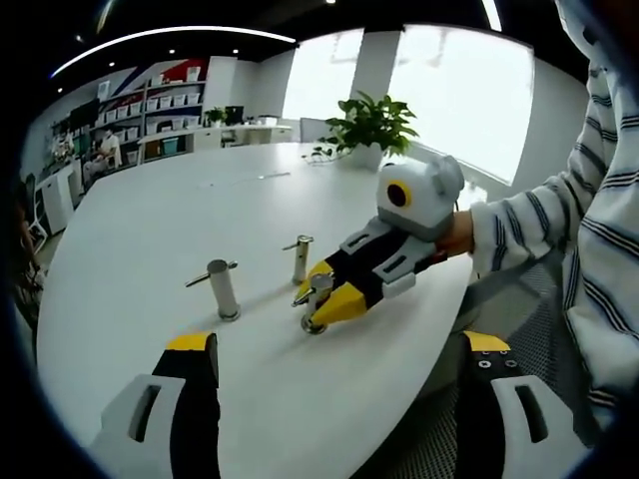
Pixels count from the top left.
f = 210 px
Q: What distance separates the point at x=346, y=69 from the point at x=477, y=316 (meters)?
A: The 3D distance between the point at x=346, y=69 and the point at x=477, y=316 comes to 3.61 m.
Q: What distance separates the point at x=287, y=86 from the potted plant near x=369, y=125 (meters)?
A: The 3D distance between the point at x=287, y=86 and the potted plant near x=369, y=125 comes to 3.89 m.
Q: What distance separates the point at x=480, y=96 from the point at x=189, y=90 (meters)?
A: The 3D distance between the point at x=480, y=96 and the point at x=189, y=90 comes to 5.36 m.
Q: What distance separates the point at x=215, y=122 from the point at x=255, y=253 (meters)?
A: The 3D distance between the point at x=215, y=122 and the point at x=255, y=253 comes to 3.27 m.
Q: Is the camera closer to the point at x=215, y=122 than to the point at x=480, y=96? True or false?
A: False.
Q: Give me the depth of the potted plant near x=369, y=125. Report lengths in meters.
A: From the lens, the potted plant near x=369, y=125 is about 0.79 m away.
Q: In this picture, how far from the camera is the point at x=189, y=90 (meters)?
A: The camera sees the point at x=189, y=90 at a depth of 2.91 m.
